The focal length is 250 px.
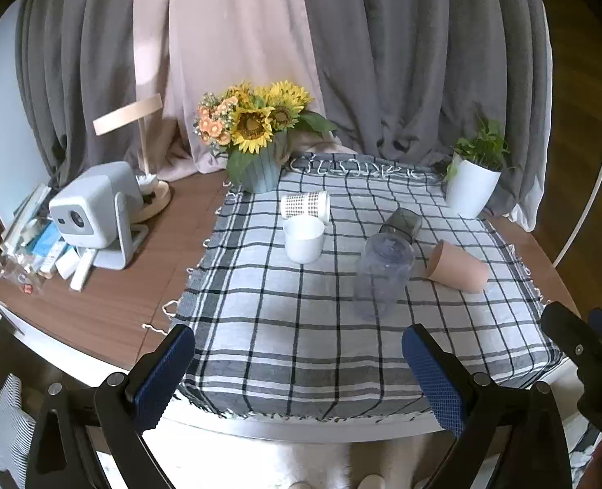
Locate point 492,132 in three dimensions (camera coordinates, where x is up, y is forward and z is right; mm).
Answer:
(293, 463, 487)

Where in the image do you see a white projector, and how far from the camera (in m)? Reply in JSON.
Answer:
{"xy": [91, 209], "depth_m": 0.315}

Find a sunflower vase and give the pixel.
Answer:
[259, 158]

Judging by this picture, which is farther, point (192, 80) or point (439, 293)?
point (192, 80)

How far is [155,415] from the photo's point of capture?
2.41 inches

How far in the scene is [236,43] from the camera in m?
0.475

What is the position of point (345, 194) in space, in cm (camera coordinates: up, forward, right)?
(12.5, 62.3, 11.0)

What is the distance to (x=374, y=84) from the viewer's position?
52.7cm

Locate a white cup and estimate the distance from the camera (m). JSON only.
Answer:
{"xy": [303, 238], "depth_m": 0.438}

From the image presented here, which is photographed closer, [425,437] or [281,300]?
[281,300]

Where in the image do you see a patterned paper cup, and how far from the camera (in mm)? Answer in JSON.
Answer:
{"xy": [305, 205], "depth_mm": 495}

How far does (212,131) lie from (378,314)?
430 millimetres

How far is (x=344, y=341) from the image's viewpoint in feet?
1.087

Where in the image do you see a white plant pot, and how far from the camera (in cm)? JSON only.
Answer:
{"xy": [470, 185], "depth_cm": 51.3}

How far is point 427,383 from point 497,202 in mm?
757

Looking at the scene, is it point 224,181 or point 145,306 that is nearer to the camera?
point 145,306

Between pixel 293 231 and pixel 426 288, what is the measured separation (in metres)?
0.254

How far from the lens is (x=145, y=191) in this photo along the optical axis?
566mm

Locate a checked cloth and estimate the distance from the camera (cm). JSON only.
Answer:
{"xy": [301, 337], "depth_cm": 33.6}

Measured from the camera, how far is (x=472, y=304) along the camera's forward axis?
14.51 inches

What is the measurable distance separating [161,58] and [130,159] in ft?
1.208

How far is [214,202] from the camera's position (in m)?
0.604

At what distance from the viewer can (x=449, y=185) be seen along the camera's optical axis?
1.926 feet
